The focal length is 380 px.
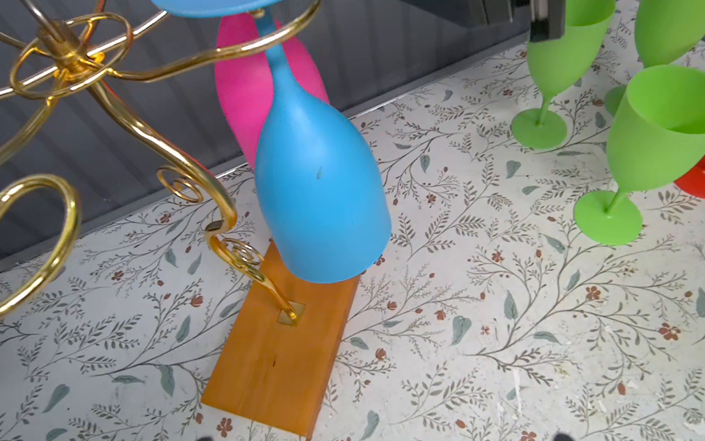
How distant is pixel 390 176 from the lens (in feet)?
1.765

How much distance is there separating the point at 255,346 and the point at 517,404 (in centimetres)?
27.3

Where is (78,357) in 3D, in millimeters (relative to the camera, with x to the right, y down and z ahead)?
(-322, 153, 473)

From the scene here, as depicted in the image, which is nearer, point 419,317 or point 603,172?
point 419,317

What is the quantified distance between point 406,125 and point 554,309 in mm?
323

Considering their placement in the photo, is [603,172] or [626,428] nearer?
[626,428]

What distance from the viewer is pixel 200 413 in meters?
0.410

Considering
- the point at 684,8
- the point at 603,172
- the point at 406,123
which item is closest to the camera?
the point at 684,8

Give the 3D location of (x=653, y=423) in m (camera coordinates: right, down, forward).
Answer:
(0.276, 0.173, 0.324)

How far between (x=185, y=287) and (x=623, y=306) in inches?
20.12

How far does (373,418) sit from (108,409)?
29.2 cm

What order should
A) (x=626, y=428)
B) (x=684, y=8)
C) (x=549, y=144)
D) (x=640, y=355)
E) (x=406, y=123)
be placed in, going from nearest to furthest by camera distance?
(x=626, y=428) < (x=640, y=355) < (x=684, y=8) < (x=549, y=144) < (x=406, y=123)

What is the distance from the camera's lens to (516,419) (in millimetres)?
349

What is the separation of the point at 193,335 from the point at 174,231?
0.514ft

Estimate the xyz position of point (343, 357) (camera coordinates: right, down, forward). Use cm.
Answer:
(-0.8, 14.0, 41.3)

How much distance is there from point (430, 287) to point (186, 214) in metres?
0.358

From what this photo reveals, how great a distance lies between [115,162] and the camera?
0.576 m

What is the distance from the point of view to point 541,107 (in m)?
0.510

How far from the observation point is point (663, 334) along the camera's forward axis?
0.361 meters

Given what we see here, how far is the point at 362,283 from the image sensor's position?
17.96 inches

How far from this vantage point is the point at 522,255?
0.436m

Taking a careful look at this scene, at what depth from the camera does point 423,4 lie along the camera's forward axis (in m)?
0.152

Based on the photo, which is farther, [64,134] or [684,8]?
[64,134]
